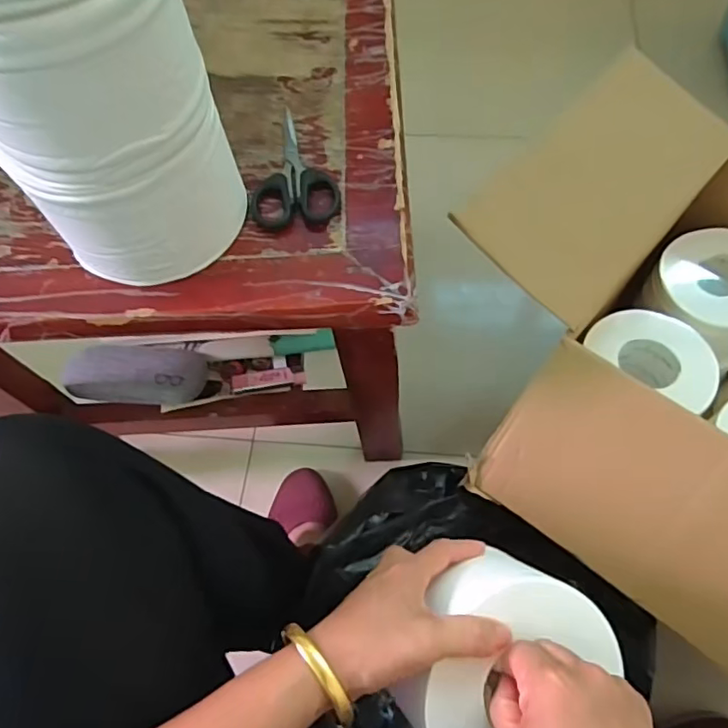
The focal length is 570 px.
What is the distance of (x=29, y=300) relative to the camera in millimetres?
414

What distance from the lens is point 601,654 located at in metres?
0.354

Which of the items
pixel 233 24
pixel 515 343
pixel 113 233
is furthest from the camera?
pixel 515 343

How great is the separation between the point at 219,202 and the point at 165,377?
0.260 meters

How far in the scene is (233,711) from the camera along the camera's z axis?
28.4cm

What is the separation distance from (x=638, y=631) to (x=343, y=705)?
0.976ft

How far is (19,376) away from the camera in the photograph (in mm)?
541

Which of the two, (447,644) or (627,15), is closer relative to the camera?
(447,644)

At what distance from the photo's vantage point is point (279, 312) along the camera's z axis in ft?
1.318

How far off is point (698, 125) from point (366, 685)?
601mm

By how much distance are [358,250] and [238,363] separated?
0.884ft

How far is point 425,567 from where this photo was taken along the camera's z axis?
1.194 ft

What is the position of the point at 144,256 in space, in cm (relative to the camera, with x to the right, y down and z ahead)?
(-14.6, -7.1, 38.2)

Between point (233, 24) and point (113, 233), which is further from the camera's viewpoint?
point (233, 24)

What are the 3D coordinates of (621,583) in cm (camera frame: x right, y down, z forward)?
(21.3, 18.2, 47.4)

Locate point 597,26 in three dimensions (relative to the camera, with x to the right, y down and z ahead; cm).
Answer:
(43.3, -62.8, 106.7)

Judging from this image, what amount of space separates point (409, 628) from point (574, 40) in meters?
1.093

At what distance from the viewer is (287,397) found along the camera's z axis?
24.29 inches

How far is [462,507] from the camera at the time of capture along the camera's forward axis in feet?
1.712

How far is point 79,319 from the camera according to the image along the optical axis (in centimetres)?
41.0

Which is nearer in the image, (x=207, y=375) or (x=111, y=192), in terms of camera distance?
(x=111, y=192)

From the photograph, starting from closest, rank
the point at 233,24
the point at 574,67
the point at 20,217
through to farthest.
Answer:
the point at 20,217, the point at 233,24, the point at 574,67

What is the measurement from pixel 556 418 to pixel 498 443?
54 millimetres
